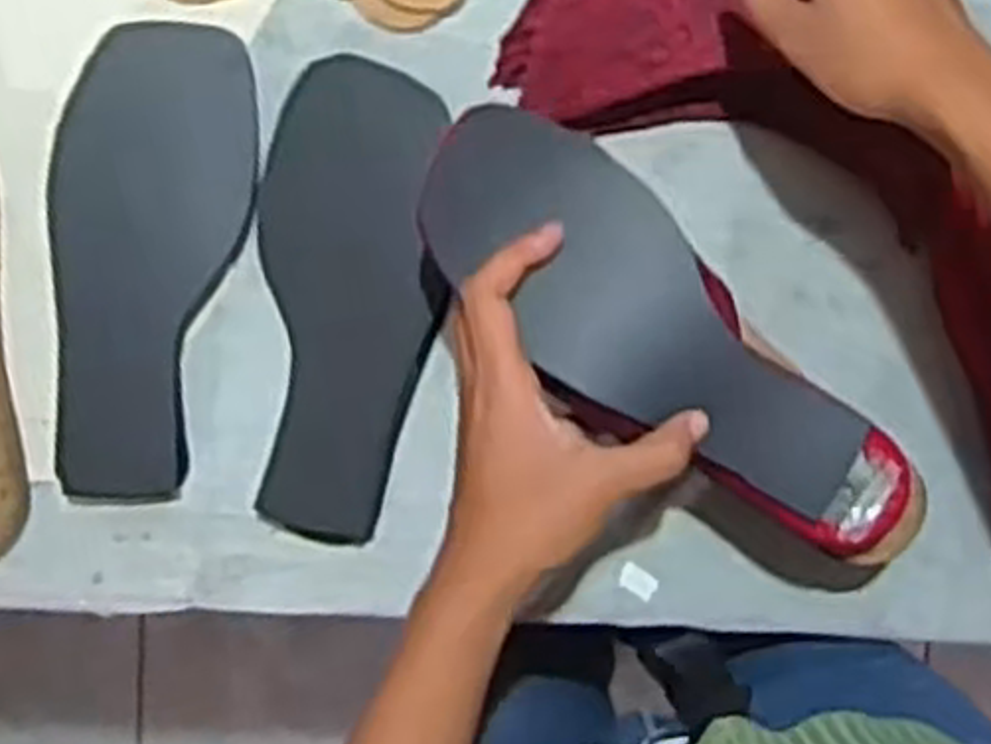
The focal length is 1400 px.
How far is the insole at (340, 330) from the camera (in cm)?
64.3
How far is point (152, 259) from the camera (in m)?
0.630
